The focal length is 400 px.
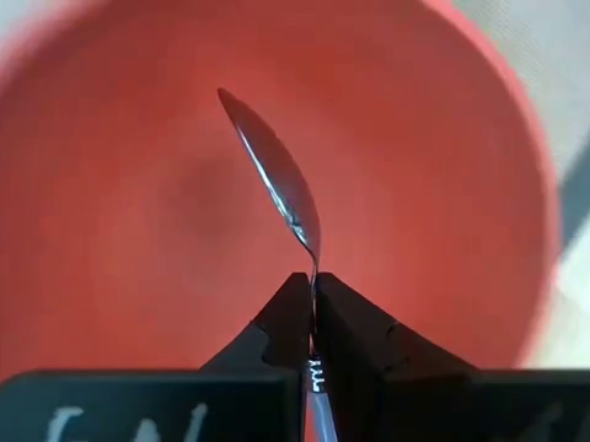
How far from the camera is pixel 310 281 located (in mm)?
99

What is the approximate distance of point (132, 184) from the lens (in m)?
0.133

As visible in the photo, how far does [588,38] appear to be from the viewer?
187mm

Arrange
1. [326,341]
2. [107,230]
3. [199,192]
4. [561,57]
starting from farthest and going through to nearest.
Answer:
[561,57] → [199,192] → [107,230] → [326,341]

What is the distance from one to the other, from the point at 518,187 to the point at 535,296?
0.030m

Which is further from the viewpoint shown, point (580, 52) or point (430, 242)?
point (580, 52)

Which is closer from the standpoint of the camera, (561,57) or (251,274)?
(251,274)

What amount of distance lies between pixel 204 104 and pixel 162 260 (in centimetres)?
5.9

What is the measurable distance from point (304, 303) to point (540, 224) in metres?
0.071

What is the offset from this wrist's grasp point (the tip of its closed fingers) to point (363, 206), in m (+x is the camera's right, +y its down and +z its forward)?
(0.021, -0.026, 0.047)

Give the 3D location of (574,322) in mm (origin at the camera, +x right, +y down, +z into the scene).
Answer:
(147, 53, 212)

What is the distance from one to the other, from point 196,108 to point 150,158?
0.076 feet

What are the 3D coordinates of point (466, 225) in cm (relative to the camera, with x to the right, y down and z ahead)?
(5.5, 0.1, 12.9)

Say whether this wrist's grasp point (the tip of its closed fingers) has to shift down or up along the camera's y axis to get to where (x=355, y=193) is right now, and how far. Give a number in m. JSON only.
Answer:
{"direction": "up", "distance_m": 0.031}

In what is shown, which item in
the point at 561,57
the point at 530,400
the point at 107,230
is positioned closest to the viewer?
the point at 530,400

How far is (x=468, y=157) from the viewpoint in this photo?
12.0cm

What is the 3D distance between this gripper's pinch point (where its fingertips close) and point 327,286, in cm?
1.6

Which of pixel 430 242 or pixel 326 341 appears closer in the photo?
pixel 326 341

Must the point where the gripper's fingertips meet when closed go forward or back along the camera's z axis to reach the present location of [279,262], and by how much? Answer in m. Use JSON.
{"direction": "forward", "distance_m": 0.053}

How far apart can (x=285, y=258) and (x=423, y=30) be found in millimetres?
97

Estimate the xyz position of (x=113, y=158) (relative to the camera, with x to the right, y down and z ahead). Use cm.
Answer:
(-5.6, -1.9, 12.1)

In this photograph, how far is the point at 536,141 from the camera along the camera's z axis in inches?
4.07

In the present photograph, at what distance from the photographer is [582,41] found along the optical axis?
18.6 cm

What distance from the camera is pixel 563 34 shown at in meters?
0.183

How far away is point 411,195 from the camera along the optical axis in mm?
144

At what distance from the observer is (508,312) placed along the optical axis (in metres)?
0.117
